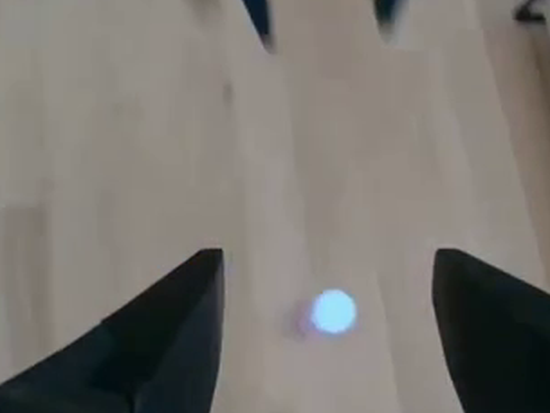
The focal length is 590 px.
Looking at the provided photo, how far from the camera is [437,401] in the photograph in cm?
43.1

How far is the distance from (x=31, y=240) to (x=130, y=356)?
1.231 feet

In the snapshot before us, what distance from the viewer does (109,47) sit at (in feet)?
1.507

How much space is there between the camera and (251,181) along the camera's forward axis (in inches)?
17.75

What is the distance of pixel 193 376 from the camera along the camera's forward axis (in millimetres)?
94

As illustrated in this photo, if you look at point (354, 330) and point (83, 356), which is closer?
point (83, 356)

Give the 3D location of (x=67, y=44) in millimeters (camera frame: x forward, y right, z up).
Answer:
(454, -165, 129)

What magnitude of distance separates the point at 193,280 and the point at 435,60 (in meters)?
0.469

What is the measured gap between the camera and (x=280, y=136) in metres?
0.466

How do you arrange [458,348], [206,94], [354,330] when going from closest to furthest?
[458,348] → [354,330] → [206,94]

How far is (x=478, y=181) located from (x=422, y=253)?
0.273 ft

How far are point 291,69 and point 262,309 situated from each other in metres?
0.198

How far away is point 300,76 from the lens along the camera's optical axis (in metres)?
0.483

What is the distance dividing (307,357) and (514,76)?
0.313 m

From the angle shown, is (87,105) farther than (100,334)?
Yes

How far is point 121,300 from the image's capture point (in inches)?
16.14

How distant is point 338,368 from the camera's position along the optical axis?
1.393 feet

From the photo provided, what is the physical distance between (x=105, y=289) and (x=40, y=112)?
144 millimetres

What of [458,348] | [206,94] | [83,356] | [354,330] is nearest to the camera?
[83,356]

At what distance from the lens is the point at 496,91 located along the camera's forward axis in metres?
0.516

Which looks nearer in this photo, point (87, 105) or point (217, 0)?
point (87, 105)

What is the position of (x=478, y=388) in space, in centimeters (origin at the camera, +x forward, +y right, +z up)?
(8.9, 3.1, -2.7)

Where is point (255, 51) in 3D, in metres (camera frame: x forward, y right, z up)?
(0.482, -0.017, 0.130)
